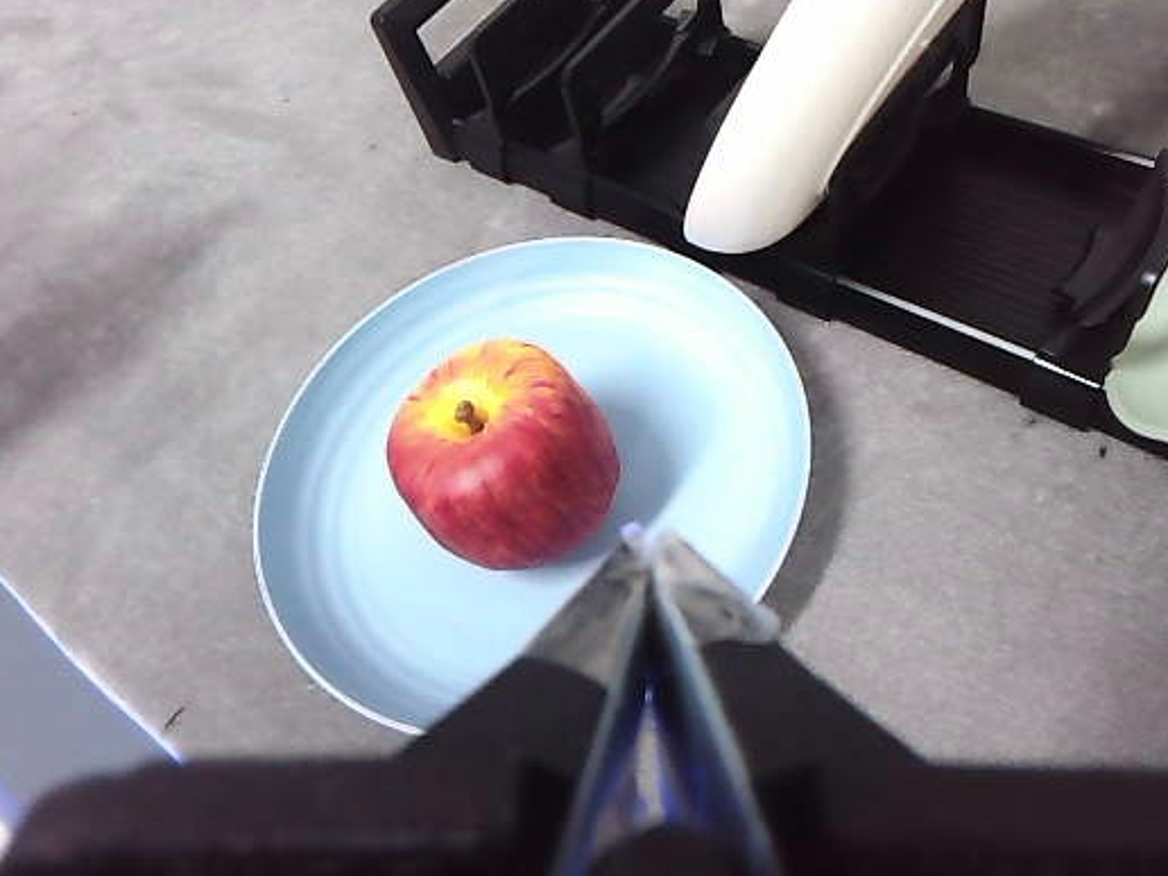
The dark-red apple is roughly 0.066 meters across.
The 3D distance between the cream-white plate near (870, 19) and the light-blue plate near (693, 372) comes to 0.162 meters.
